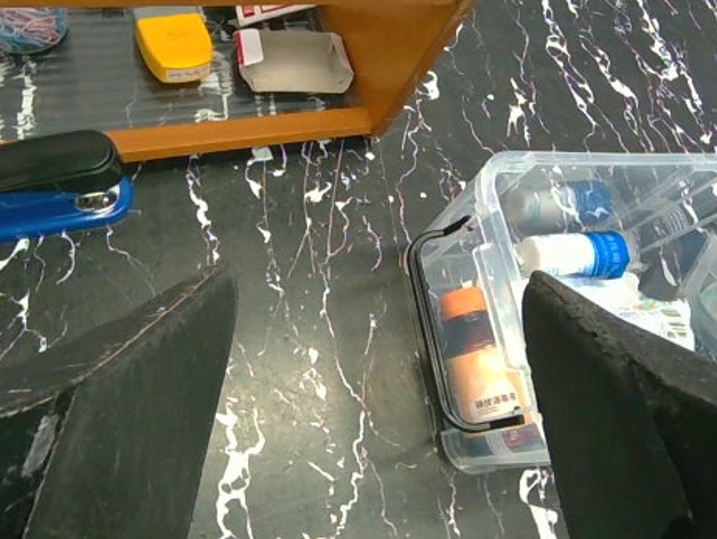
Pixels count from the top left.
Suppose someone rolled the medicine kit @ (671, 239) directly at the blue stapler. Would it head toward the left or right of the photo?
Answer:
Left.
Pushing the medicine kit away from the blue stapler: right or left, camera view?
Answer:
Right.
